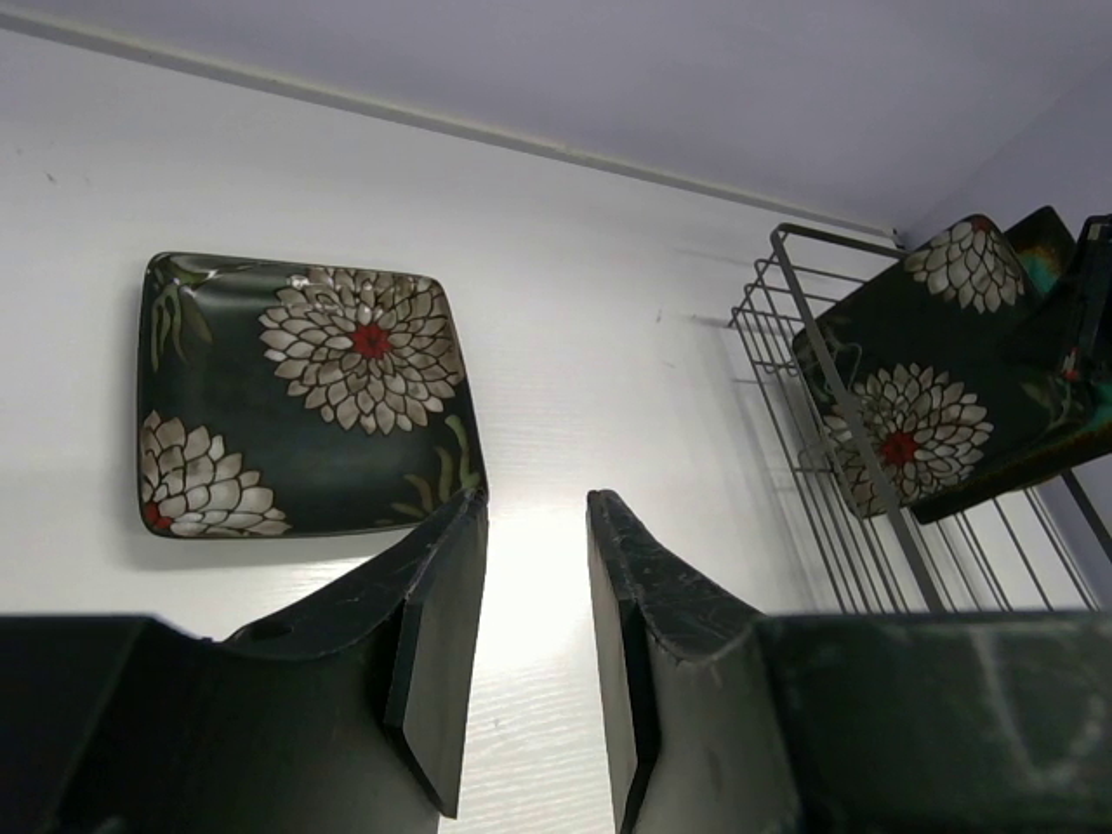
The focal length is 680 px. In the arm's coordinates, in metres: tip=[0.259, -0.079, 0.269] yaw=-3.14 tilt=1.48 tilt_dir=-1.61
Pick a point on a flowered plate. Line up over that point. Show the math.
Flowered plate: at (306, 409)
Going straight down, the gripper lands at: (343, 712)
Offset right in the picture ≈ -0.051 m
Offset up in the picture ≈ 0.164 m
Picture right, in the arm's axes = (cos(yaw), sin(yaw)) = (cos(-3.14), sin(-3.14)) = (-1.000, -0.002)
Picture up, in the arm's axes = (-sin(yaw), cos(yaw)) = (0.002, -1.000)
Move = offset right · picture right + offset up · picture up = -0.051 · (-1.000, -0.002) + 0.164 · (0.002, -1.000) = (0.051, -0.164) m
Goal = tip + move = (0.259, -0.079) + (0.051, -0.164) = (0.310, -0.243) m
Distance to move = √(0.051² + (-0.164)²) = 0.172 m
Lined up before moving (within 0.02 m)? 0.172 ≥ 0.02, so no
